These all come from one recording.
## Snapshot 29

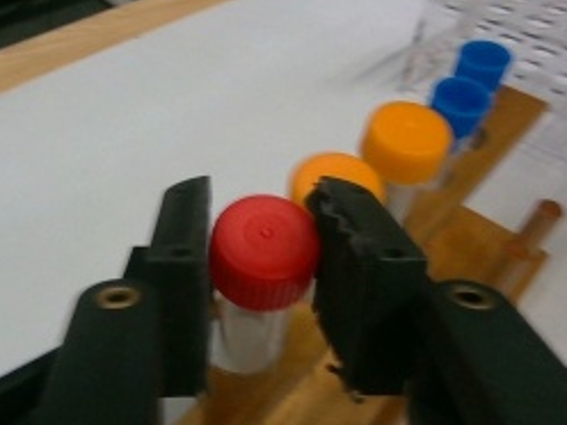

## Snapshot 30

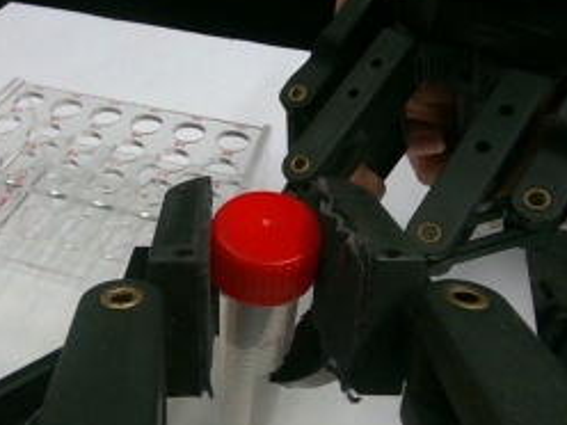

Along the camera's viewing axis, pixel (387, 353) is 79mm out.
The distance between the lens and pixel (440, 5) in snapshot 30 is 131mm.
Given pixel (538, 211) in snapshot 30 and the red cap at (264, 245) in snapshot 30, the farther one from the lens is pixel (538, 211) in snapshot 30.
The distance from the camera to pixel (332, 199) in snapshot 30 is 95mm.
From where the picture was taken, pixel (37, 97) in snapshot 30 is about 268mm away.
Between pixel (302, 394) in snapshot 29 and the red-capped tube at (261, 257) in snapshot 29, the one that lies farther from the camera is pixel (302, 394) in snapshot 29.
